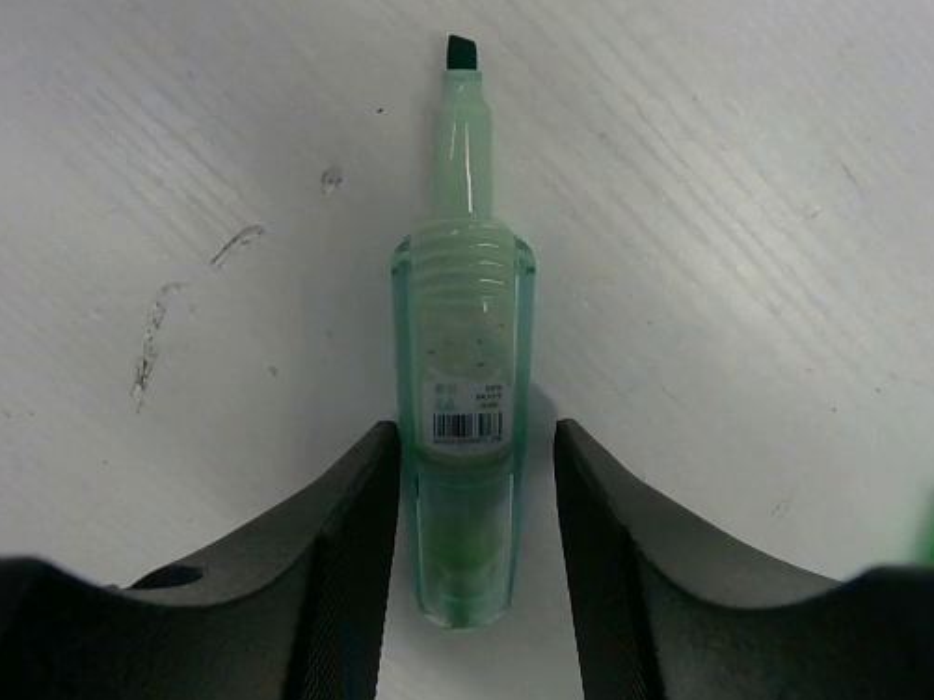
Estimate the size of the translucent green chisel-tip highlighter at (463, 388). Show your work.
Real size ≈ 11.4 cm
Edge pixels: (463, 38), (463, 628)
Size in pixels = 628 - 38 = 590 px
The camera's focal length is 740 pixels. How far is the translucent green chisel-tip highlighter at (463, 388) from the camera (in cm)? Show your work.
Depth = focal length × real size / size in pixels = 740 × 11.4 / 590 = 14.3 cm
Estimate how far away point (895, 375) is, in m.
0.152
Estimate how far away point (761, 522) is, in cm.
16.0
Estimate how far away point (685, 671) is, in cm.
5.6
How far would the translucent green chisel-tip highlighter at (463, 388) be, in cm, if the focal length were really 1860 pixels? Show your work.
Depth = focal length × real size / size in pixels = 1860 × 11.4 / 590 = 35.9 cm
